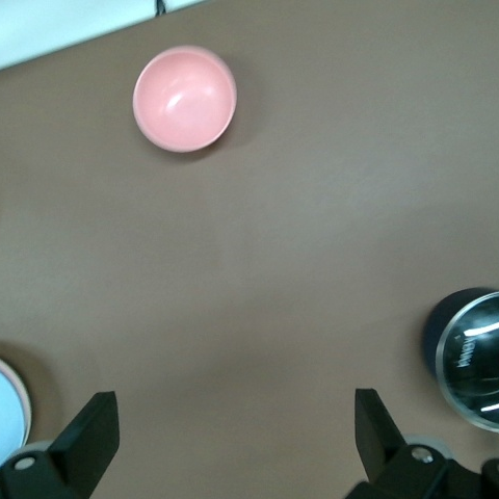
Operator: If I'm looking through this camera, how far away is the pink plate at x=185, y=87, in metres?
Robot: 0.562 metres
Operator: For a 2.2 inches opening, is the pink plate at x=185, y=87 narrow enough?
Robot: No
